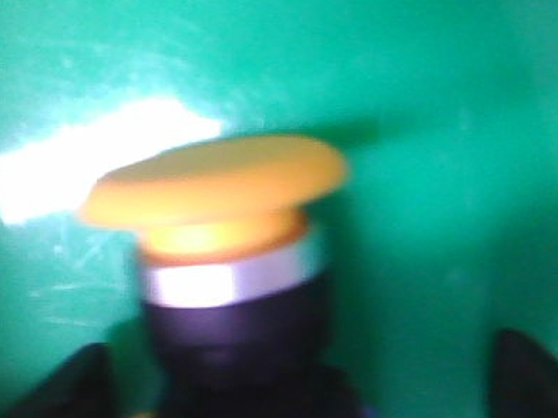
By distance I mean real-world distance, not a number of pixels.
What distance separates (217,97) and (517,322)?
6.6cm

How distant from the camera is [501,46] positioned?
0.118 metres

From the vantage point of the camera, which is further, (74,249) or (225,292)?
(74,249)

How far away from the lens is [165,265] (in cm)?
9.5

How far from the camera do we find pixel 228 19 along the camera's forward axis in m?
0.117

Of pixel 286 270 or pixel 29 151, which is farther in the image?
pixel 29 151

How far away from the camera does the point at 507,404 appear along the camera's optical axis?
8.9 centimetres

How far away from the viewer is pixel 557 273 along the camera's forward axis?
123 mm

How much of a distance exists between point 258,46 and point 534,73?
0.047 meters

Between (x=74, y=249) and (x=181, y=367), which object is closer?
(x=181, y=367)

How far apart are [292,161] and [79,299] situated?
52 millimetres

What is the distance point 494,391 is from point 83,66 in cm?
8.2

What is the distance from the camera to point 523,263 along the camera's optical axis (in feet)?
0.402

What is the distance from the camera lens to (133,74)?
0.390ft

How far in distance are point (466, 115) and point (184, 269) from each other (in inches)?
2.23

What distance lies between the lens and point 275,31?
4.61 inches

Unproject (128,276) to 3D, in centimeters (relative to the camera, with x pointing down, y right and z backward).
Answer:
(1.2, -2.6, -12.1)

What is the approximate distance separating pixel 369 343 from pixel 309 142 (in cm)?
4.1

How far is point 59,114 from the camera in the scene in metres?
0.120

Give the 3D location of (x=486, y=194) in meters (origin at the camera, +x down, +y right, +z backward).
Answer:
(-0.003, 0.036, -0.121)

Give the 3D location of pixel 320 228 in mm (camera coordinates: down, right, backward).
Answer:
(3, 7, -121)
